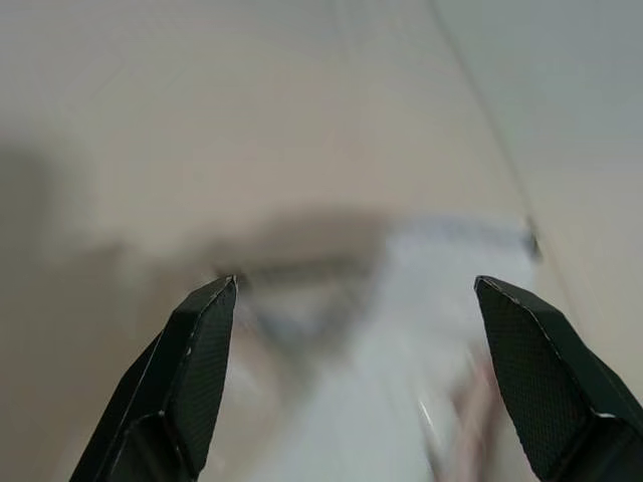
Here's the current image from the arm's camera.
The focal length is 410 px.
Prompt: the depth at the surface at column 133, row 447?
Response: roughly 6.3 cm

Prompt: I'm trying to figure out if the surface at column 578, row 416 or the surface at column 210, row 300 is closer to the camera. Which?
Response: the surface at column 578, row 416

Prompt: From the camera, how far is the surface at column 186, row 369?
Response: roughly 7.2 cm

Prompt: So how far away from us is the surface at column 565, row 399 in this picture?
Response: roughly 7.0 cm

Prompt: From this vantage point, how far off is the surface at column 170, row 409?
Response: roughly 6.5 cm

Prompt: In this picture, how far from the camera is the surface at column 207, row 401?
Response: roughly 8.0 cm

